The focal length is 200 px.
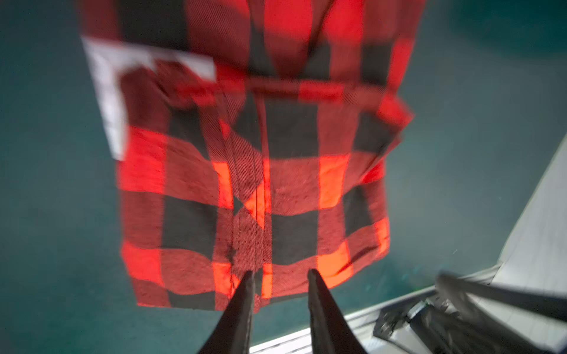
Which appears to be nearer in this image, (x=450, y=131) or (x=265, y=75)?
(x=265, y=75)

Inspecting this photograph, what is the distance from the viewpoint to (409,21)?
0.172 metres

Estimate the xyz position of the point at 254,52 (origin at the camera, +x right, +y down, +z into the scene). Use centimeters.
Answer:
(-2.0, -8.4, 14.7)

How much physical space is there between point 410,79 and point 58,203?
323mm

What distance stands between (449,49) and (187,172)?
28.2 centimetres

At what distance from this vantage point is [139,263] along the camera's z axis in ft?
0.548

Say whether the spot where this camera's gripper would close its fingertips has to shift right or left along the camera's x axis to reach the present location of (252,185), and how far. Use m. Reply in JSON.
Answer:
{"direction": "left", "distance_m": 0.023}

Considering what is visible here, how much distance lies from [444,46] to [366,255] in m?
0.224

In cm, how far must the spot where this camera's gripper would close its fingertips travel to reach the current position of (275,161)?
9.0

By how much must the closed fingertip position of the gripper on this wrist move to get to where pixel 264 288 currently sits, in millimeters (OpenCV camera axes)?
(-16, 57, 105)

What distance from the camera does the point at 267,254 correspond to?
188 mm

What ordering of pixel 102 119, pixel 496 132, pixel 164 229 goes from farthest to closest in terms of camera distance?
pixel 496 132
pixel 164 229
pixel 102 119

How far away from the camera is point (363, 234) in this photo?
223 mm

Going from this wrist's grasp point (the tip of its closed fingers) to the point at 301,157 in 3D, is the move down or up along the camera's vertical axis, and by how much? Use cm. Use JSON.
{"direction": "up", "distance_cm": 6.3}

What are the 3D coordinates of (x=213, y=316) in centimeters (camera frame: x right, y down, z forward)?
(-8.1, 16.1, 23.7)

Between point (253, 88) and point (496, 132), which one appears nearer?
point (253, 88)

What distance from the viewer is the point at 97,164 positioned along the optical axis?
14.4 centimetres

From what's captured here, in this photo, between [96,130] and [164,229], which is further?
[164,229]

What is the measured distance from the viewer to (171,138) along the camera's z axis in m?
0.142

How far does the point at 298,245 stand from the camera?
0.646 ft

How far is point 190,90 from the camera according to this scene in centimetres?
13.5

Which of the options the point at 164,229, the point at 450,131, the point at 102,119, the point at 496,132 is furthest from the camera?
the point at 496,132

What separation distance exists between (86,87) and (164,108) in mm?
48

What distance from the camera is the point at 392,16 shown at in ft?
0.538

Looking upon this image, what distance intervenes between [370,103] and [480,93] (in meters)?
0.186

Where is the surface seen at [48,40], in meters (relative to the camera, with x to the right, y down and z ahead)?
(-0.136, -0.072, 0.115)

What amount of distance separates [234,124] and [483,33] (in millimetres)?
285
